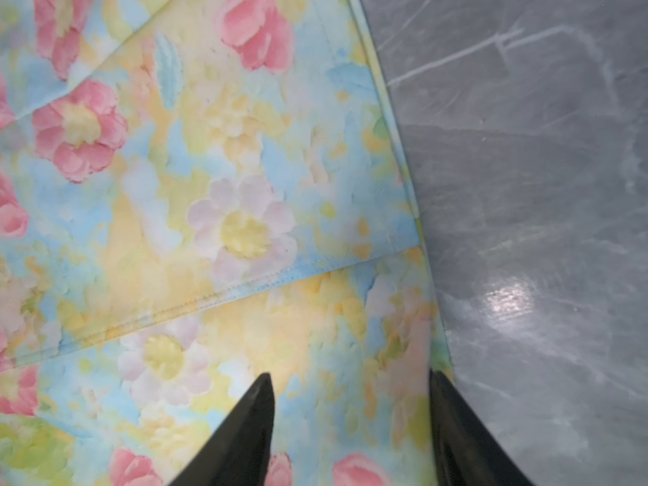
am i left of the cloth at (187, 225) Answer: No.
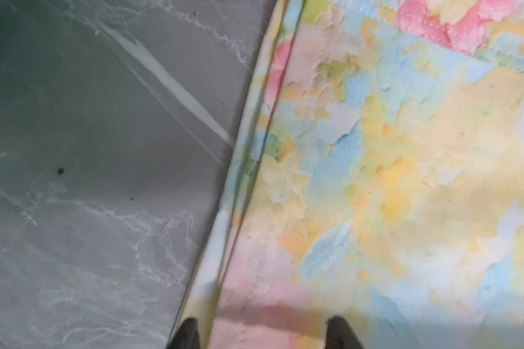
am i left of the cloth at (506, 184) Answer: Yes.
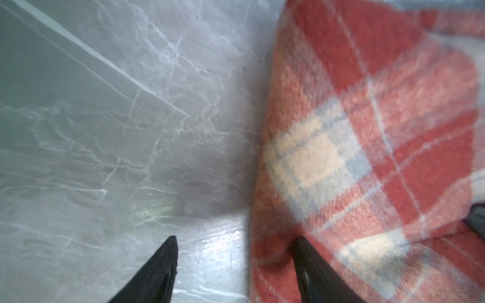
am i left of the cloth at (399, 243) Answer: Yes.
